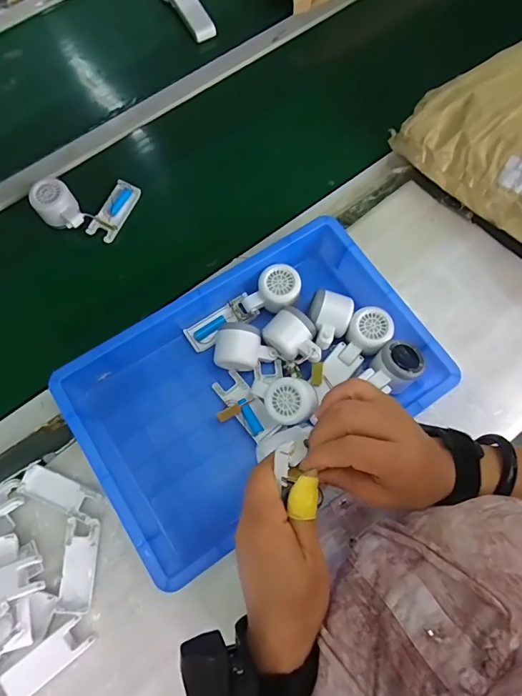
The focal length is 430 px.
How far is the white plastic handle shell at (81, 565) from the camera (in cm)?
51.9
